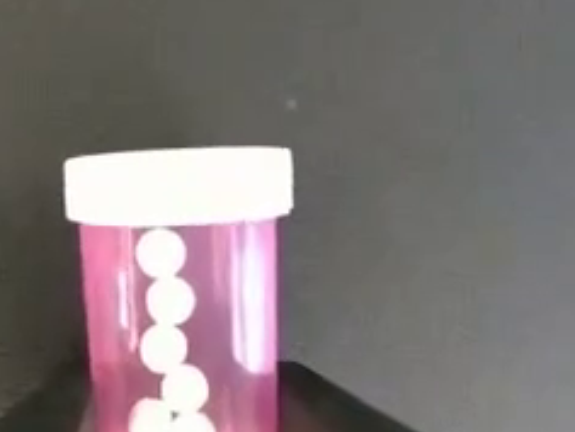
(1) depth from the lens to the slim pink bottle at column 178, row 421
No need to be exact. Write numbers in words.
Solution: Nine centimetres
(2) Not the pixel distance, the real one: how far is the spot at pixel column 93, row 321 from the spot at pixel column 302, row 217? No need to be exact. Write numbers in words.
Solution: Three centimetres
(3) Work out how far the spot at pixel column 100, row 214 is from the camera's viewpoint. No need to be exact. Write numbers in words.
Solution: Nine centimetres
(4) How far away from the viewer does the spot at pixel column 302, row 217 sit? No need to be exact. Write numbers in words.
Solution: Eleven centimetres
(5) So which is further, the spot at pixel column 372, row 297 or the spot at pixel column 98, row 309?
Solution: The spot at pixel column 372, row 297
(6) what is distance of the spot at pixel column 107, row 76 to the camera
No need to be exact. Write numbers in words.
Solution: Ten centimetres
